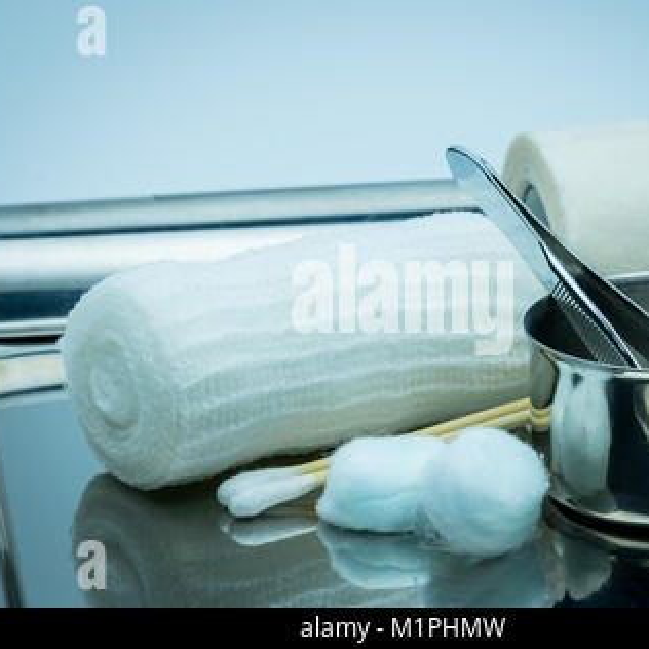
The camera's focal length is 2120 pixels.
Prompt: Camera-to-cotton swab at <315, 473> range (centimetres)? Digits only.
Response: 41.2

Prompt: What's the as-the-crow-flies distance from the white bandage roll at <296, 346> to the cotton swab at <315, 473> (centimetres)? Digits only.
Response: 2.6

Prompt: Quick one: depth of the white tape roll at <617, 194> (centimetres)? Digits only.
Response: 47.2

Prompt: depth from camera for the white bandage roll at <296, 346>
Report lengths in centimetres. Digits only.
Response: 41.7

